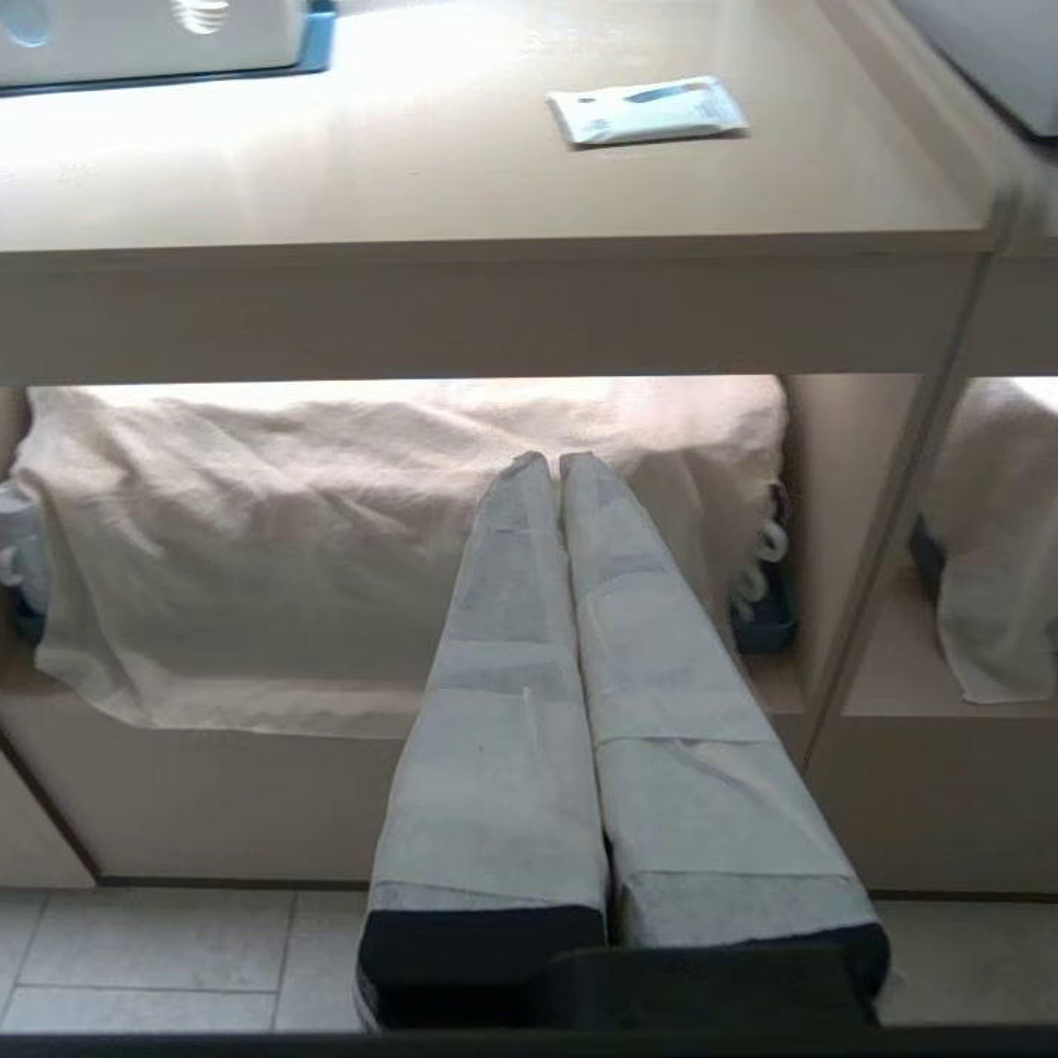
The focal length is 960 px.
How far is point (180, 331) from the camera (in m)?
0.62
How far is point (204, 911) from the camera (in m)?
1.21
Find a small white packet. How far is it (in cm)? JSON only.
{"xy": [685, 108], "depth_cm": 67.9}
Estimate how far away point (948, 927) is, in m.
1.15
